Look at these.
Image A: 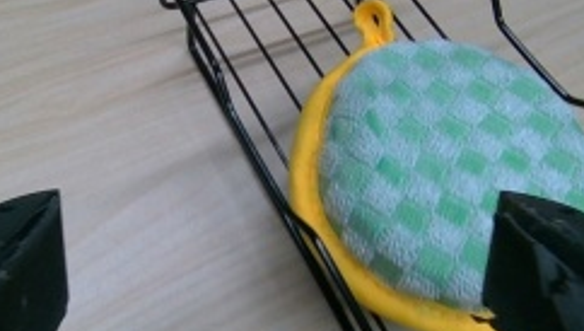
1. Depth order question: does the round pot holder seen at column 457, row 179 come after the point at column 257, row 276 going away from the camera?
no
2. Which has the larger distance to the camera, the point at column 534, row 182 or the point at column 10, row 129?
point at column 10, row 129
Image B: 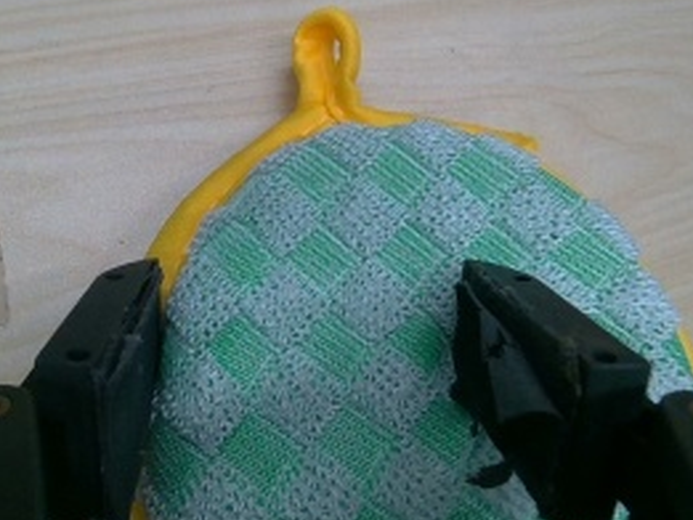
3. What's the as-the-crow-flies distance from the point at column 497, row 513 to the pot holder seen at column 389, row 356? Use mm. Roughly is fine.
30
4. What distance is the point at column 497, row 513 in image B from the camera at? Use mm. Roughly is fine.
96
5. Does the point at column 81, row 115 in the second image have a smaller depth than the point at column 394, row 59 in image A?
yes
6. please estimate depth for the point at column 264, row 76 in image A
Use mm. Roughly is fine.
275
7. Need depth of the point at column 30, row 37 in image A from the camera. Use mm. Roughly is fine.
259
